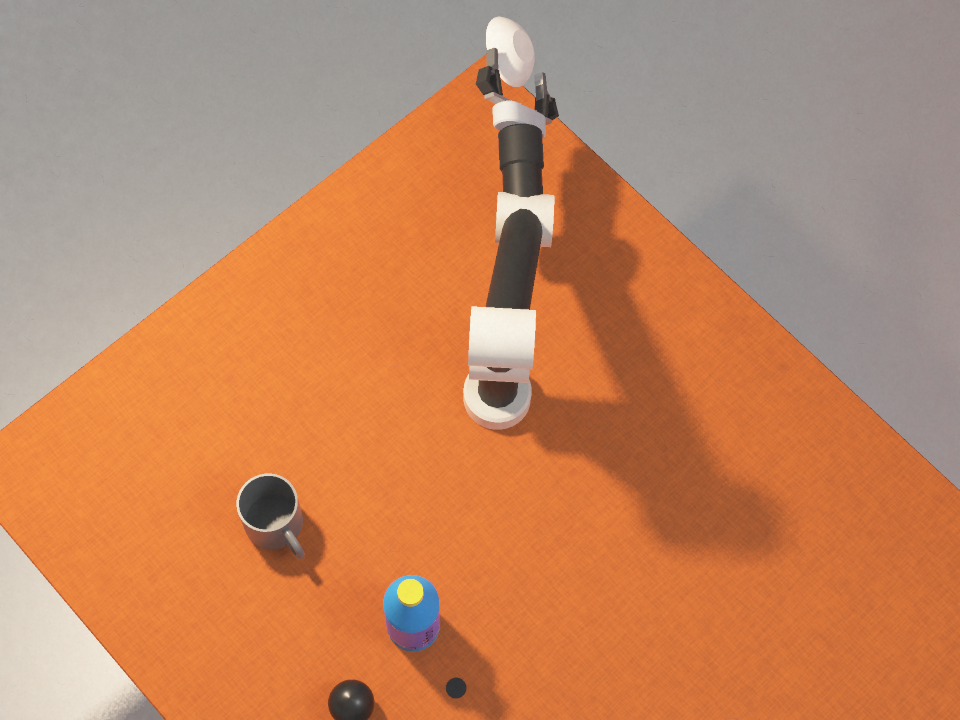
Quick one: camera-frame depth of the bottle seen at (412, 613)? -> 6.3 ft
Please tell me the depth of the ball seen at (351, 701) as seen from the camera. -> 6.4 ft
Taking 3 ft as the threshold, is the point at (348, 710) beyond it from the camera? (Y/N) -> Y
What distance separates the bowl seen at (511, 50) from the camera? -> 7.2 ft
